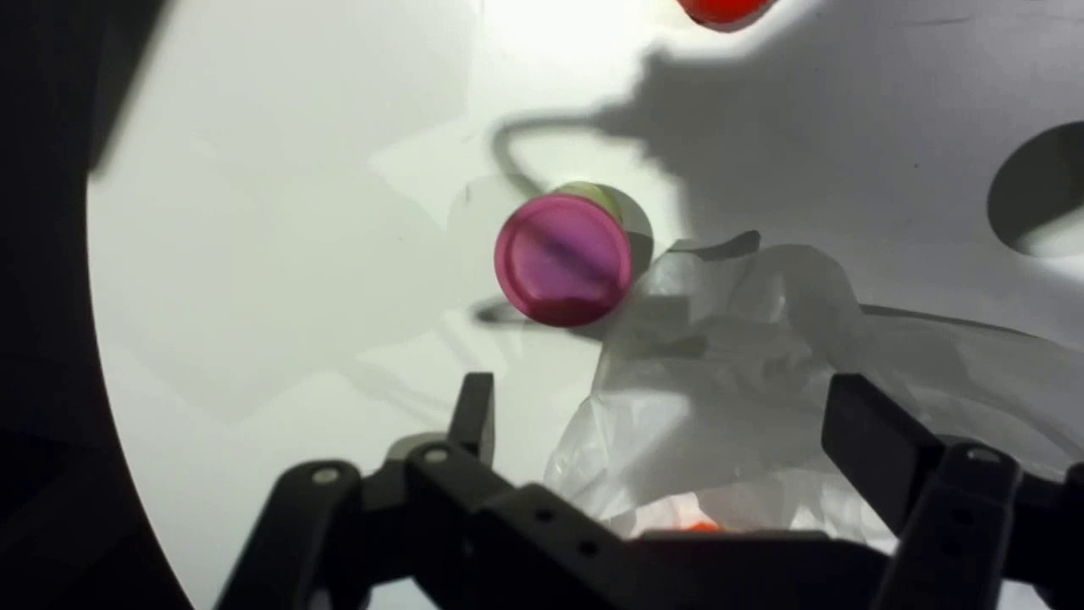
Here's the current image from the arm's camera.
the pink-lidded tub seen at [562, 259] width, estimated:
5.1 centimeters.
